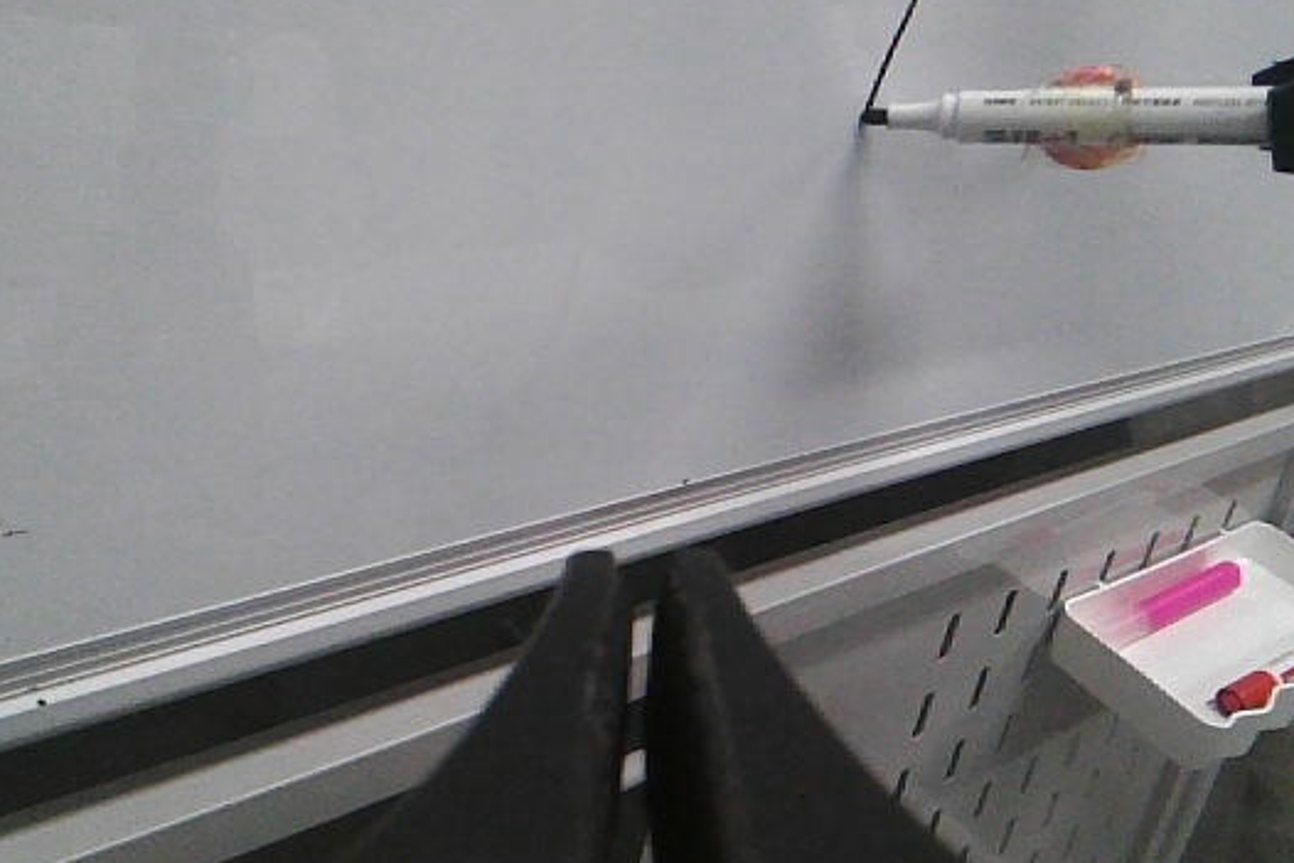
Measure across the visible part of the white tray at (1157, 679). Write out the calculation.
Real size ≈ 9.4 cm
Edge pixels: (1175, 556), (1286, 722)
Apparent size = √((1286 − 1175)² + (722 − 556)²) = 200 px
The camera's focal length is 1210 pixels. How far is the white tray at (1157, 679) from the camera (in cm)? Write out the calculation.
Depth = focal length × real size / apparent size = 1210 × 9.4 / 200 = 56.9 cm
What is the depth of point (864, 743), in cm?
51.3
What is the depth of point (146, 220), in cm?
23.5
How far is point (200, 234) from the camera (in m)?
0.243
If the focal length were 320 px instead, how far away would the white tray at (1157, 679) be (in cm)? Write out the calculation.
Depth = focal length × real size / apparent size = 320 × 9.4 / 200 = 15.0 cm
